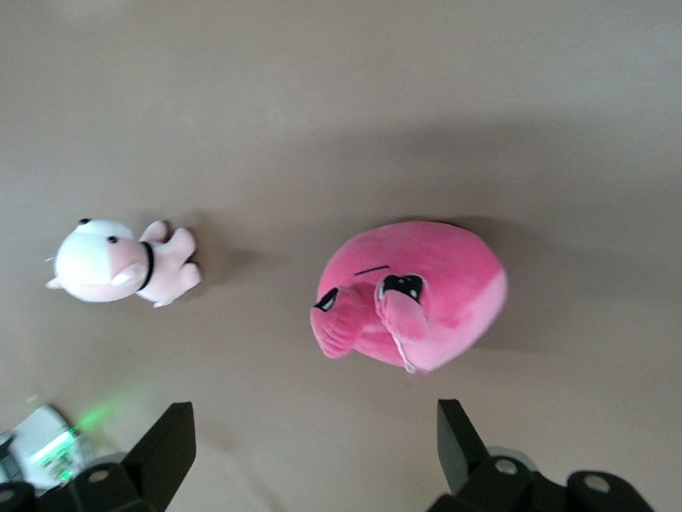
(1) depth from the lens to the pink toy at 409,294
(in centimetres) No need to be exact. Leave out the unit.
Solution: 31
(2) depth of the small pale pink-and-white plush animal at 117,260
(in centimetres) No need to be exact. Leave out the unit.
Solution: 52
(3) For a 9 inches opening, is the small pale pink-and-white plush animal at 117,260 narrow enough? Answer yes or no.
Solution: yes
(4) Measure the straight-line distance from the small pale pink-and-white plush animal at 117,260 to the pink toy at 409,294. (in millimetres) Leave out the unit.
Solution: 400
